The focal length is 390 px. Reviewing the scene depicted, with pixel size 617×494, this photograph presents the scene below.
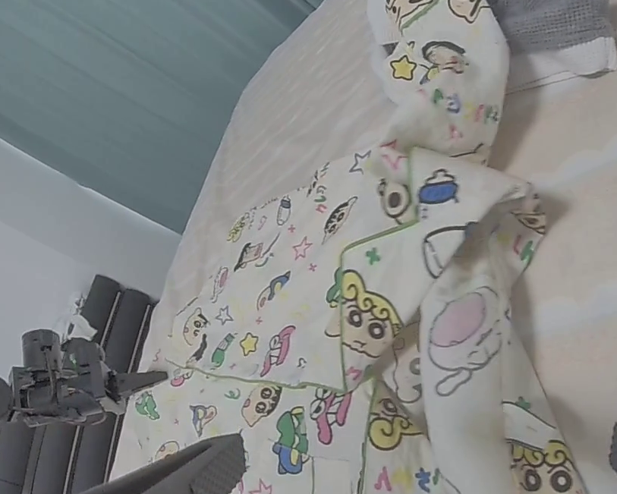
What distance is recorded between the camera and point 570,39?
0.187m

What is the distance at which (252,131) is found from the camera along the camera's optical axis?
90.4cm

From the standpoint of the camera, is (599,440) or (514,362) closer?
(599,440)

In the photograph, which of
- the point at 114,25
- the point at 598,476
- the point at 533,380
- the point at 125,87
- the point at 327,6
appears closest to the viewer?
the point at 598,476

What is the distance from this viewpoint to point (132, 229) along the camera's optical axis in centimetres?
239.5

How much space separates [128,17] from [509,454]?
6.145 feet

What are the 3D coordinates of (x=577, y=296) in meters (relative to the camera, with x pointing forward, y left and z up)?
(0.149, -0.120, -0.023)

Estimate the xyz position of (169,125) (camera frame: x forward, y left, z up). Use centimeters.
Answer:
(191.1, 69.9, 58.2)

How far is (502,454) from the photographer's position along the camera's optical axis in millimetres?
133

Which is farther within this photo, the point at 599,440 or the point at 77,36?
the point at 77,36

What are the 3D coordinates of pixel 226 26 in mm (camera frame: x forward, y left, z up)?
(1462, 358, 853)

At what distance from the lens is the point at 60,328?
2041mm

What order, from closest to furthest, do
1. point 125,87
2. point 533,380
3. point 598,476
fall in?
point 598,476 → point 533,380 → point 125,87

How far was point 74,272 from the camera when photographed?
2.162m

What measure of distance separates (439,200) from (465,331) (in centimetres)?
6.0

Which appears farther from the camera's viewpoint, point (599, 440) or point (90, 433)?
point (90, 433)

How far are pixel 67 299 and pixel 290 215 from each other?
7.245ft

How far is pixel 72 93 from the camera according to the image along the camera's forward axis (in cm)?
179.3

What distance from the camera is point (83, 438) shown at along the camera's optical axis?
1.771 metres

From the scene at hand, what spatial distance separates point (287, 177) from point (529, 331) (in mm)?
428

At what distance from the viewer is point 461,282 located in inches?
6.53

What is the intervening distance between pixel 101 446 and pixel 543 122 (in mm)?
2243

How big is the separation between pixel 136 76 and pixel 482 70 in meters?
1.858
